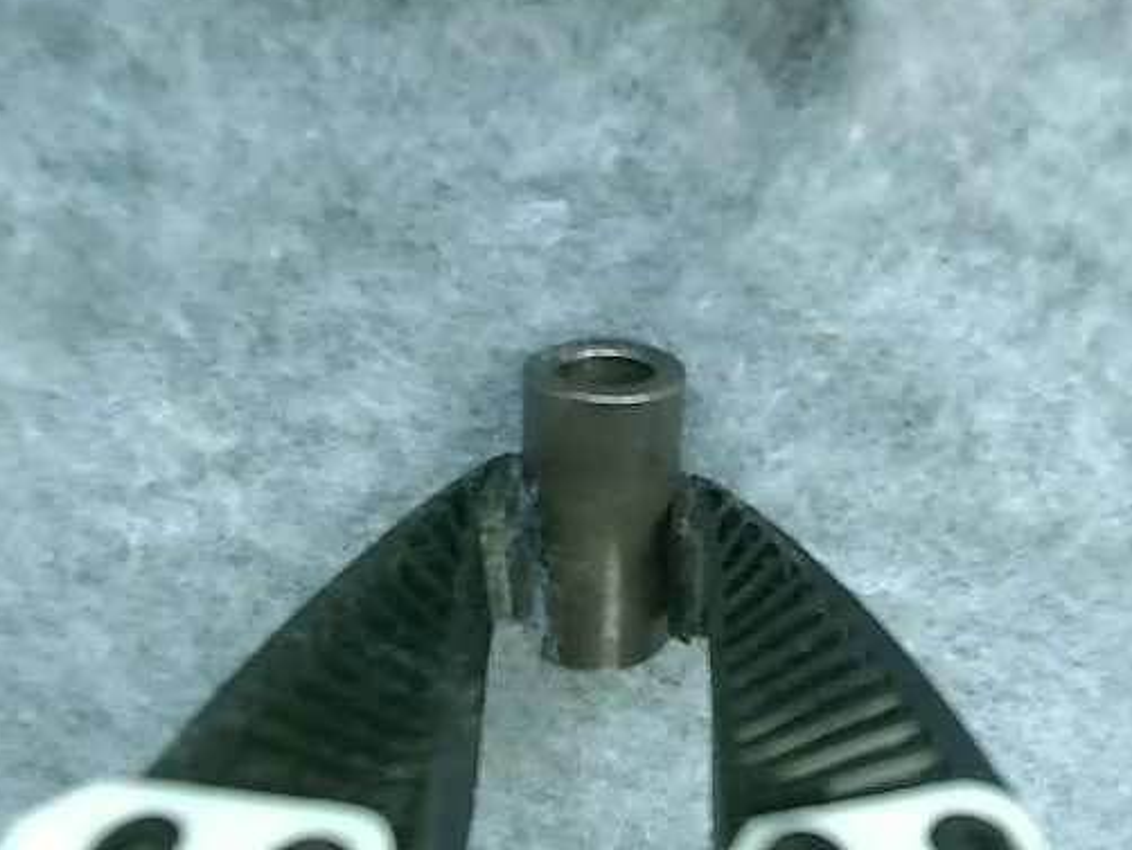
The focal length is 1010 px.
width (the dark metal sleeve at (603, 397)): 1.4 cm.
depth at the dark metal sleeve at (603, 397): 10.4 cm.
